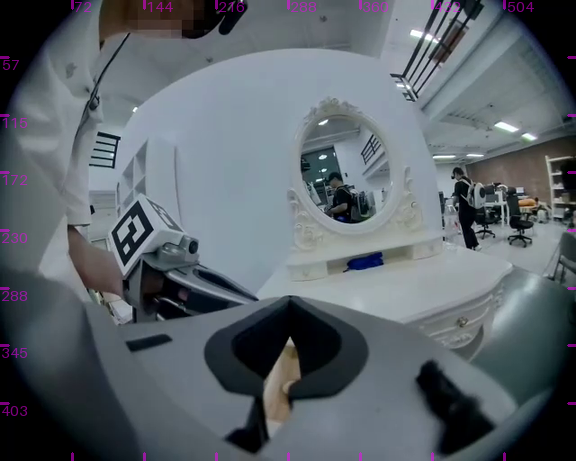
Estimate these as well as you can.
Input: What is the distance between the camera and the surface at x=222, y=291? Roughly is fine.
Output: 127 mm
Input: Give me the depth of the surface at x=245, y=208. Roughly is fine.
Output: 749 mm
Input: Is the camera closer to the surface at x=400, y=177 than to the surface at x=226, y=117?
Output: yes
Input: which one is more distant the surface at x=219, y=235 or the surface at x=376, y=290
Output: the surface at x=219, y=235
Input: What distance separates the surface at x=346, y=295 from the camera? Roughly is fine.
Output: 394 mm
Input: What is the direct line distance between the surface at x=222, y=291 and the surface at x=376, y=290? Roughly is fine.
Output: 440 mm
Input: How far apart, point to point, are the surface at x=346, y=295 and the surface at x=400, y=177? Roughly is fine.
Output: 597 mm
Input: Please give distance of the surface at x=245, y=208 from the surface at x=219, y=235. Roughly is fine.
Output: 264 mm
